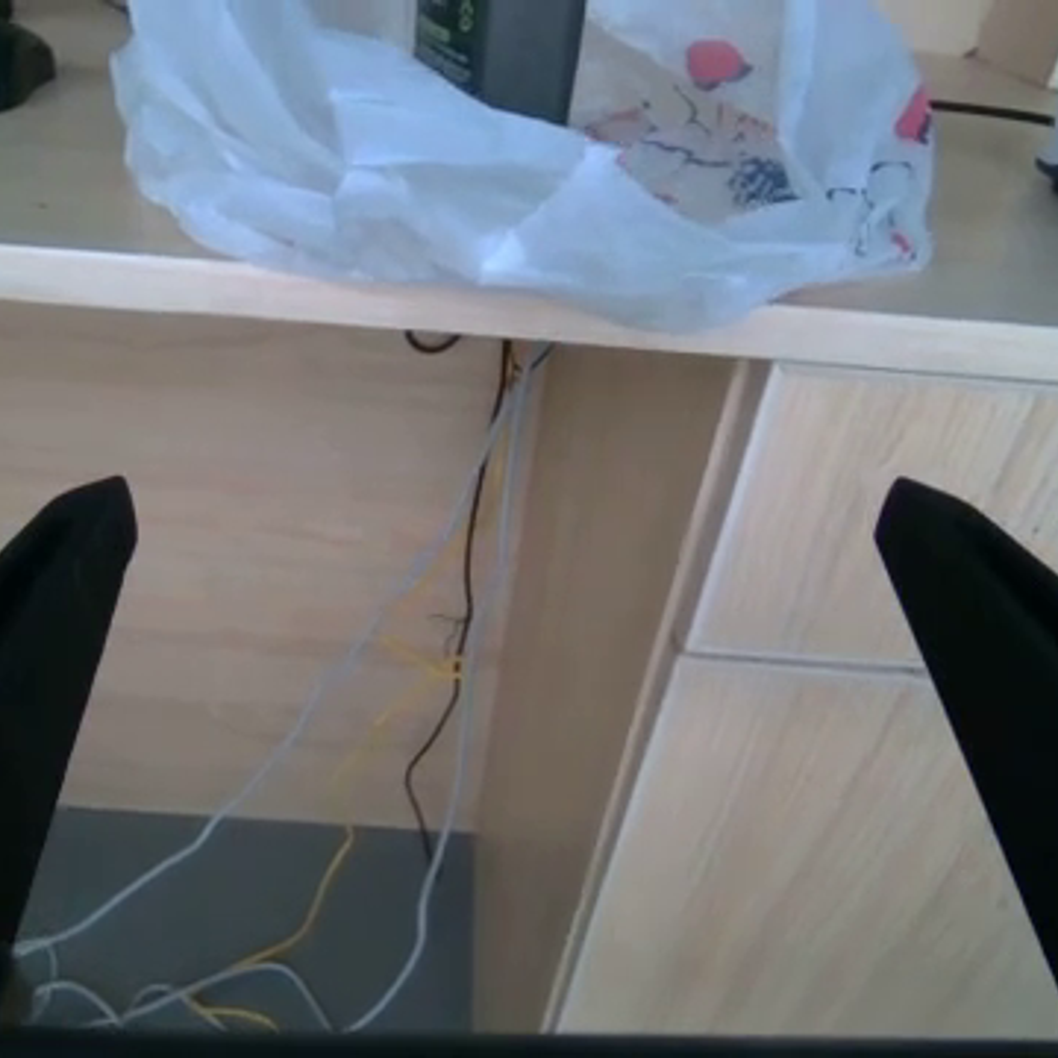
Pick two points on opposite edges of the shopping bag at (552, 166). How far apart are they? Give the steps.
True span: about 29.0 cm
Opposite edges: (127, 166), (933, 166)
Span in pixels = 933 - 127 = 806 px
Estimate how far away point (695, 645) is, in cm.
40.2
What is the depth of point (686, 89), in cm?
42.7
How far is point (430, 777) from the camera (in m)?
1.138
